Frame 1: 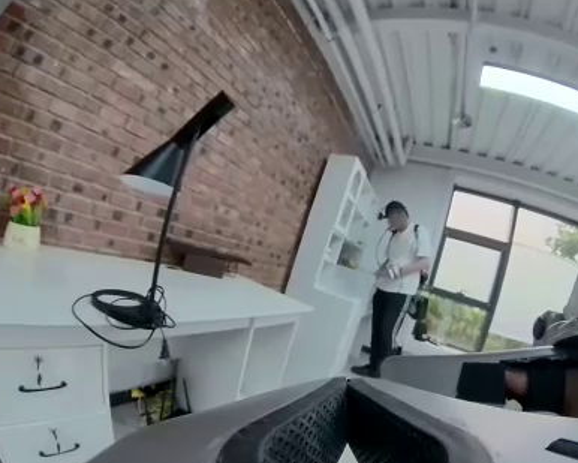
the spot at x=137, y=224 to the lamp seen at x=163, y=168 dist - 64 centimetres.
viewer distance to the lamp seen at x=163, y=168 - 48 centimetres.
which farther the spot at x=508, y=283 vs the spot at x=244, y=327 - The spot at x=508, y=283.
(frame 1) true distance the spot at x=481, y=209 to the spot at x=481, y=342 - 178 centimetres.
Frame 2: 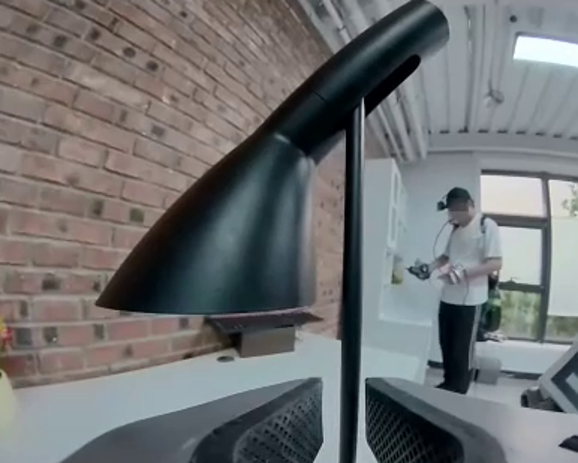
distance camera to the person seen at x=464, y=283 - 127 centimetres.
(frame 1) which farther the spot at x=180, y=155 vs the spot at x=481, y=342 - The spot at x=481, y=342.
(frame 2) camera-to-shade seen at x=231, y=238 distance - 10 centimetres.
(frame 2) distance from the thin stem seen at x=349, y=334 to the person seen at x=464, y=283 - 170 centimetres.
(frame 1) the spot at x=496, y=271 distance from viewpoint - 208 centimetres.
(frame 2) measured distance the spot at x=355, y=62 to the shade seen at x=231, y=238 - 12 centimetres.
